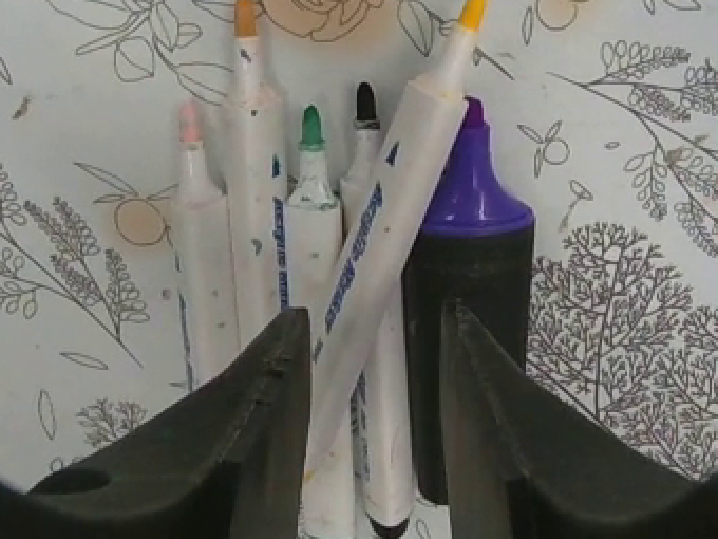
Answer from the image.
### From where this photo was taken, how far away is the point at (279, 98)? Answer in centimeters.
~16.9 cm

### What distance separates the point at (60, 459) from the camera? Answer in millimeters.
~211 mm

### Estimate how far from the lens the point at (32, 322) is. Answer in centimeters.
~19.5 cm

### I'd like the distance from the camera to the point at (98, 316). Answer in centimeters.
~19.4 cm

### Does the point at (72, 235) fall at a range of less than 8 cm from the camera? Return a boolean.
False

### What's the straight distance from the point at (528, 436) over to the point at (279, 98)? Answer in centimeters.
~10.2 cm

